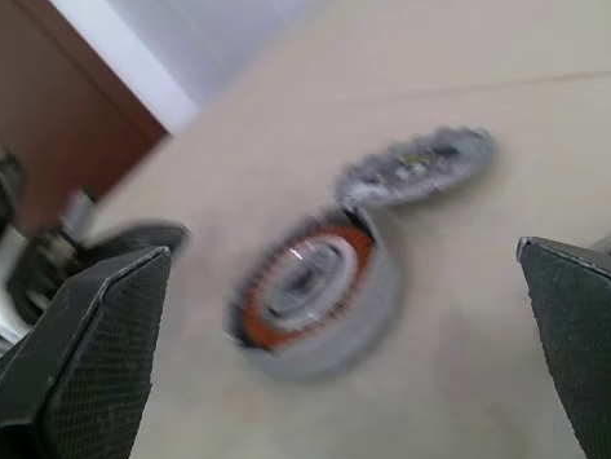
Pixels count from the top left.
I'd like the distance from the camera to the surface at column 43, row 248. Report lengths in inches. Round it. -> 10 inches
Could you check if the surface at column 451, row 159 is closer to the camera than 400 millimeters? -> yep
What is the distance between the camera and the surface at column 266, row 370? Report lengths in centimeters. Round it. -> 23 centimeters
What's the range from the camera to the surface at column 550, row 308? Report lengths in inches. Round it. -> 4 inches
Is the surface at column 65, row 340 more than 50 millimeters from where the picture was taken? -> yep
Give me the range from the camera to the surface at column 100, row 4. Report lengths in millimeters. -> 1049 millimeters
